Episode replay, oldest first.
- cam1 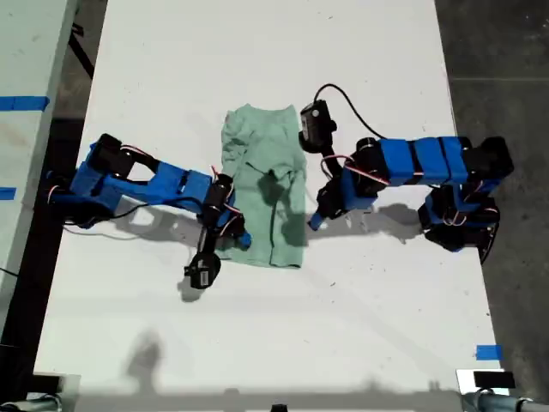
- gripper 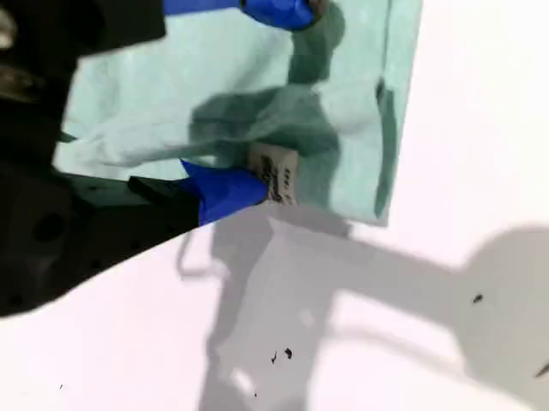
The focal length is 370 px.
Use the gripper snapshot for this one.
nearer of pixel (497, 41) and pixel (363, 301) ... pixel (497, 41)
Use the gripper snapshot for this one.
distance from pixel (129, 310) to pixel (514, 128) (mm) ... 179
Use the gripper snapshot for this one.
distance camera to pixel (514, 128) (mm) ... 76
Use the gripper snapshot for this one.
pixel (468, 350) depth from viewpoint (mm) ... 89
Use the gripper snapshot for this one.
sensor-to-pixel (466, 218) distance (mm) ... 84
